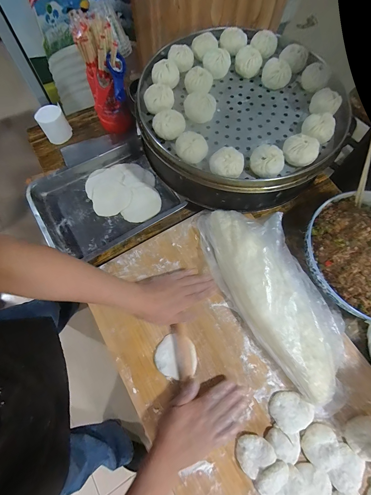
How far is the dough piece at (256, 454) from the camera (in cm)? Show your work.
Edge pixels: (238, 437), (266, 467)
Actual span: about 7.2 cm
Apparent span = sqrt((266 - 238)^2 + (467 - 437)^2) = 41 px
Focal length: about 220 px
Depth = focal length * actual span / apparent span = 220 * 7.2 / 41 = 38.6 cm
